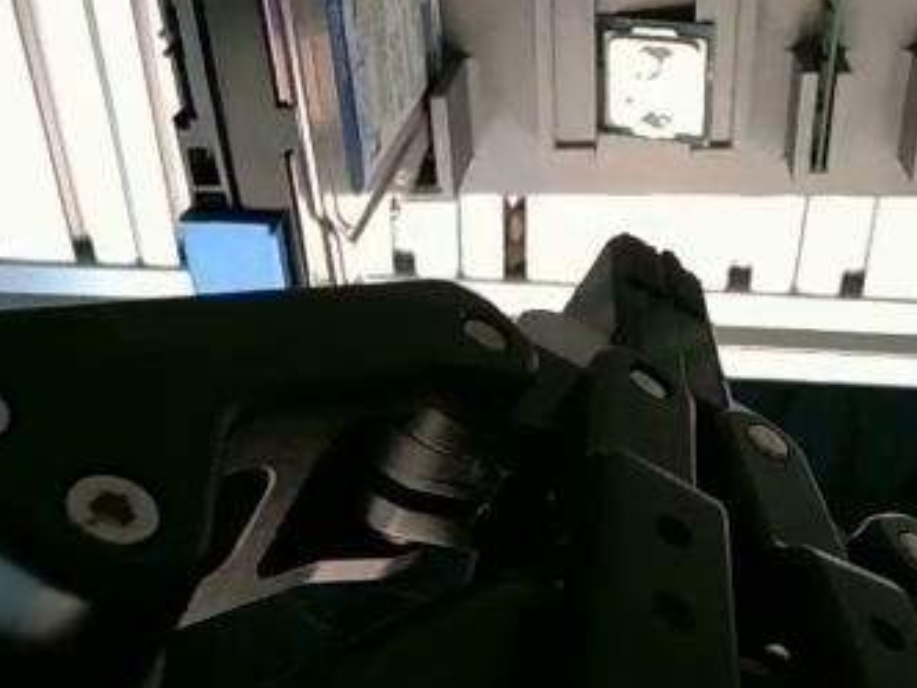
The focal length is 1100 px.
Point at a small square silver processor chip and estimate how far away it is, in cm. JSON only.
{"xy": [658, 64], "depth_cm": 33.1}
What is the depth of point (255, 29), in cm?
19.5
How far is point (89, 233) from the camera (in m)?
0.398
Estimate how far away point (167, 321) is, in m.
0.093
